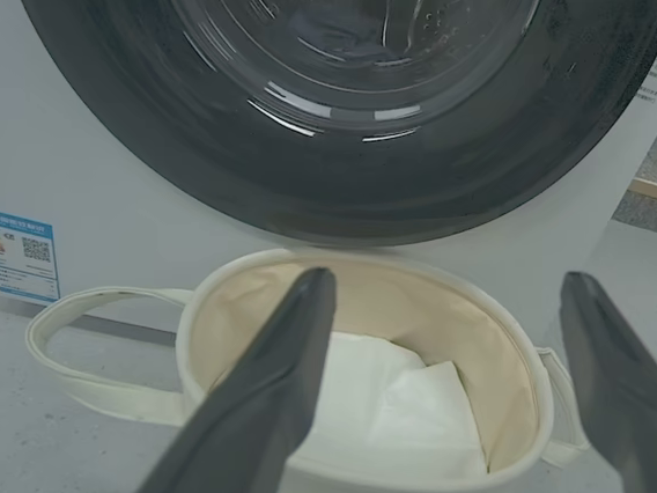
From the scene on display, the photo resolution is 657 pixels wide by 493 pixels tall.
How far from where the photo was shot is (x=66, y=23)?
0.458 meters

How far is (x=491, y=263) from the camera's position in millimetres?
585

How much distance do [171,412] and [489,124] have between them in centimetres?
32.6

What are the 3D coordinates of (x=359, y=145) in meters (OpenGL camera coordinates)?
(0.026, 0.087, -0.499)

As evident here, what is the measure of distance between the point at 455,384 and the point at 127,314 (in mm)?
374

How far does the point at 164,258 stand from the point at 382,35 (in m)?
0.330

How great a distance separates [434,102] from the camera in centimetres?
49.3

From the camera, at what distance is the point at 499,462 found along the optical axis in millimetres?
496

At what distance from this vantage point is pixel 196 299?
50.4cm

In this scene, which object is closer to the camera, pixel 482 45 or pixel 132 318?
pixel 482 45

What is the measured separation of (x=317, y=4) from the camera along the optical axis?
492mm

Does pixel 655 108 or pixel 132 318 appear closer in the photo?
pixel 655 108

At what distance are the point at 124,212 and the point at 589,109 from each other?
456mm

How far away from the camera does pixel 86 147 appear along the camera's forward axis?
22.83 inches

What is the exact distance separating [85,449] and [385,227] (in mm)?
373

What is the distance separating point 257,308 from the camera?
58.2 cm

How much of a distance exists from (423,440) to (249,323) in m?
0.202

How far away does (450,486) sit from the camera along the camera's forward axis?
391 millimetres

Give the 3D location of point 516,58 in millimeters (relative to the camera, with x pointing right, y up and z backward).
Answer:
(149, 152, -436)

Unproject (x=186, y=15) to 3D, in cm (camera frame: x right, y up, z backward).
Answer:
(-10.9, 18.2, -47.7)

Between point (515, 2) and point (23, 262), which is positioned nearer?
point (515, 2)
